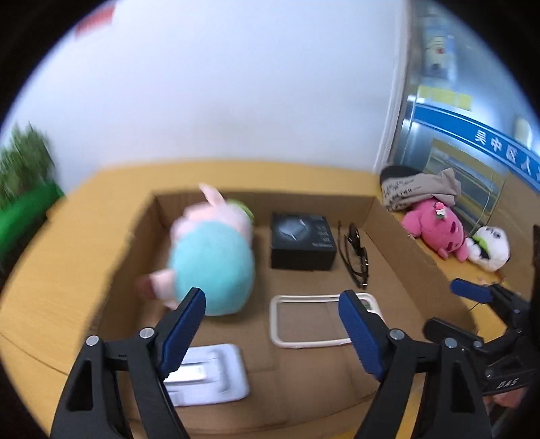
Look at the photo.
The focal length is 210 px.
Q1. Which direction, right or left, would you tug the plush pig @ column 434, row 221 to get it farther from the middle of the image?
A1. right

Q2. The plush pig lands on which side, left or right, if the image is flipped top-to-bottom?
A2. right

